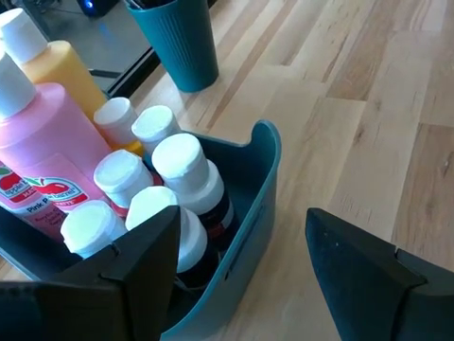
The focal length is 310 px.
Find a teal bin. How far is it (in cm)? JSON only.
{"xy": [175, 23], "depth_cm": 29.3}
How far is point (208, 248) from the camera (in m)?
0.170
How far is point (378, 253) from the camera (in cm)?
7.1
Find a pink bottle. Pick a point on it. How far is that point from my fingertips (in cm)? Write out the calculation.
Where the fingertips would meet: pixel (244, 226), depth ~ 11.0 cm
Pink bottle: pixel (39, 134), depth ~ 14.7 cm
Ahead = object depth - fingertip depth = 14.7 - 11.0 = 3.7 cm
Right of the fingertips ~ -9.6 cm
Down from the fingertips ~ -3.8 cm
Distance = sqrt(ahead**2 + right**2 + down**2) = sqrt(3.7**2 + (-9.6)**2 + (-3.8)**2) = 11.0 cm
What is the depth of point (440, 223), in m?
0.201
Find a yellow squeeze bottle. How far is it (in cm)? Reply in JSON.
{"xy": [49, 62], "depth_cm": 18.6}
